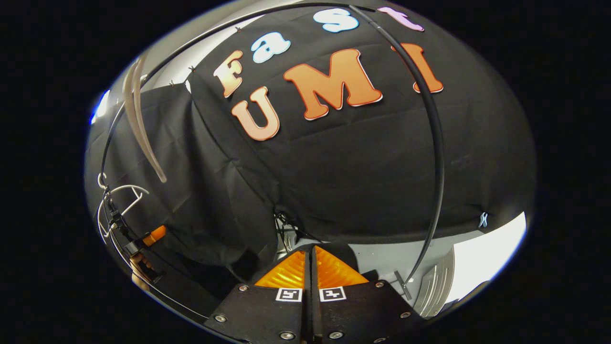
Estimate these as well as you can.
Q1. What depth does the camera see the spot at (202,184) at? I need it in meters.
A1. about 0.935 m

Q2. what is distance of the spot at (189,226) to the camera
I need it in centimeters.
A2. about 79.8 cm

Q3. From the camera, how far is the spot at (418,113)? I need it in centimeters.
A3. about 50.6 cm

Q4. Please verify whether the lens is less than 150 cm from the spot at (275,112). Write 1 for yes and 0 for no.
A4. 1

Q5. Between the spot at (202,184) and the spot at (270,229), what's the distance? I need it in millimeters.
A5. about 690 mm

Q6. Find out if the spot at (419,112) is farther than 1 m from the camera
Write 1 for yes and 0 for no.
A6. 0

